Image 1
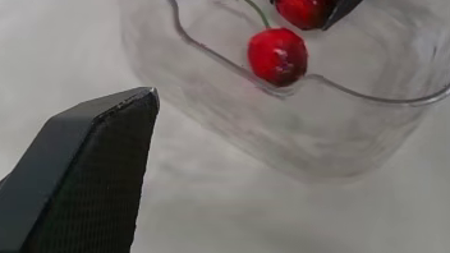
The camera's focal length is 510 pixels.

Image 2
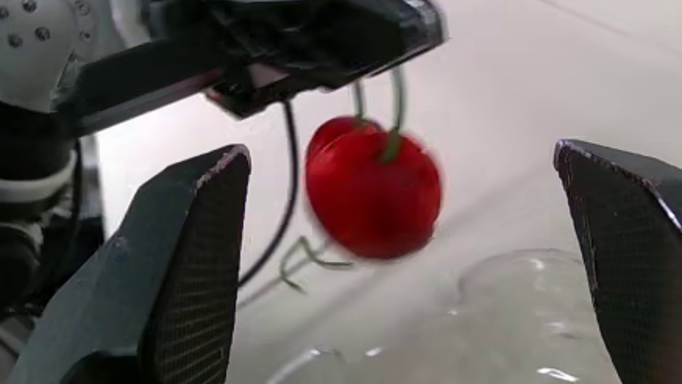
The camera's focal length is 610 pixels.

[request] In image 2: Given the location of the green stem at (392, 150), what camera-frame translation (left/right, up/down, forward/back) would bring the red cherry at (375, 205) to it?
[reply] 0.4 centimeters right / 1.3 centimeters up / 0.2 centimeters forward
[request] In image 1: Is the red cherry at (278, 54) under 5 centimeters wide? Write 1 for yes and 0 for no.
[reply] 1
